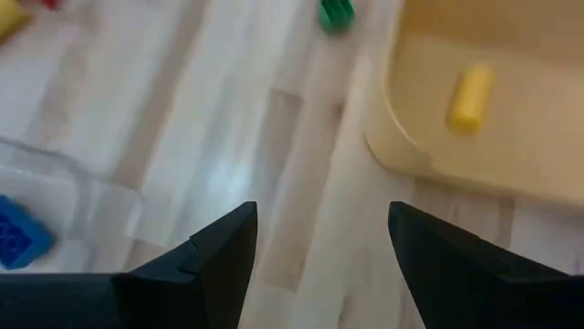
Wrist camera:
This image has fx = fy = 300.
the yellow cylinder located at 477,79 end-to-end length (mm) = 75
the blue block located at 27,240 distance to camera (mm) = 254
the yellow cylinder located at 477,79 distance from lens (mm) = 293
